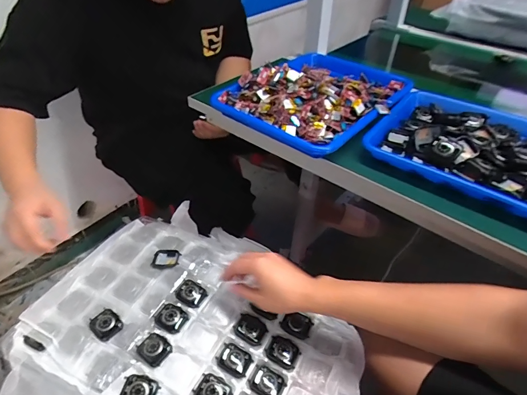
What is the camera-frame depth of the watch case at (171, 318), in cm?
53.0
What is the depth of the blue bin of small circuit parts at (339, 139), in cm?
65.3
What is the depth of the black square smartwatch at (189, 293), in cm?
56.3
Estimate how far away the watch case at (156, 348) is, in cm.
49.3
